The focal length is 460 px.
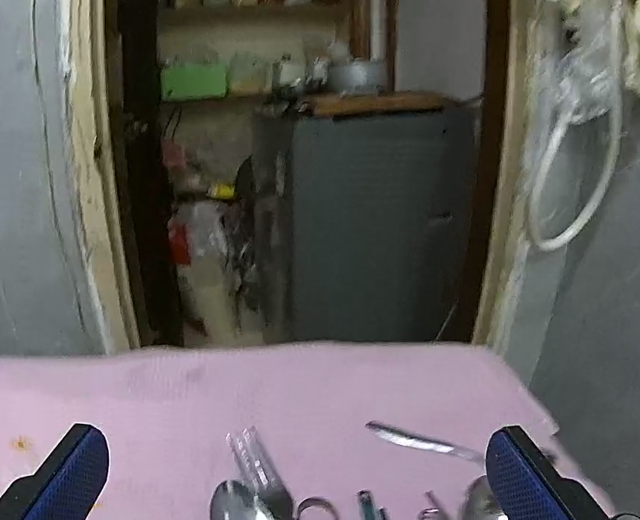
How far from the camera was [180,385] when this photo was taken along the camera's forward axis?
0.33 metres

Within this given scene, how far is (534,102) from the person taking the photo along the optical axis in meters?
0.69

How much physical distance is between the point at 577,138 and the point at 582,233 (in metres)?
0.18

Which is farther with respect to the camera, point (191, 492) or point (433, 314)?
point (433, 314)

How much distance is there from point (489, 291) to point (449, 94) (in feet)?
2.24

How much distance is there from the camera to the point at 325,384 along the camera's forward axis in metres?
0.35

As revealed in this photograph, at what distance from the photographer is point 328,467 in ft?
0.90

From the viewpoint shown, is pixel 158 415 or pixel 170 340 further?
pixel 170 340

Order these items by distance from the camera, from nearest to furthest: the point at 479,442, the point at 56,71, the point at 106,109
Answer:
the point at 479,442 < the point at 56,71 < the point at 106,109

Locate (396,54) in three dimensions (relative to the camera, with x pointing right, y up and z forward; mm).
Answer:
(299, 793, 1628)

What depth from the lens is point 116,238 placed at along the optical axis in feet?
2.24

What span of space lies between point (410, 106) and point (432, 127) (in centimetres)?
7.3

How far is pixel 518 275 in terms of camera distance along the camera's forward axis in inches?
32.01

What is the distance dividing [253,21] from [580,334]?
1.70m

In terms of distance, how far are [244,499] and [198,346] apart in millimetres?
1501

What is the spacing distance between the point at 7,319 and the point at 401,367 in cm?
64.3

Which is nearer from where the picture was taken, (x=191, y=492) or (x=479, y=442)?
(x=191, y=492)

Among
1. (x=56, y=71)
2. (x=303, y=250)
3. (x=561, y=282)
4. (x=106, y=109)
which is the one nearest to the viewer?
(x=56, y=71)

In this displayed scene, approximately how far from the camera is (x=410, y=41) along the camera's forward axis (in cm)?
148.8

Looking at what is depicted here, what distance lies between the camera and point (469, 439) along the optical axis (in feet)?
0.98

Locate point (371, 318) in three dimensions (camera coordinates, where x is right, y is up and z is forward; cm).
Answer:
(13.9, -15.7, 123.0)

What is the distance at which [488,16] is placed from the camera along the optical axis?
73.7 cm

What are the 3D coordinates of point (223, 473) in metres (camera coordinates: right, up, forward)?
(-0.061, -0.134, 0.262)
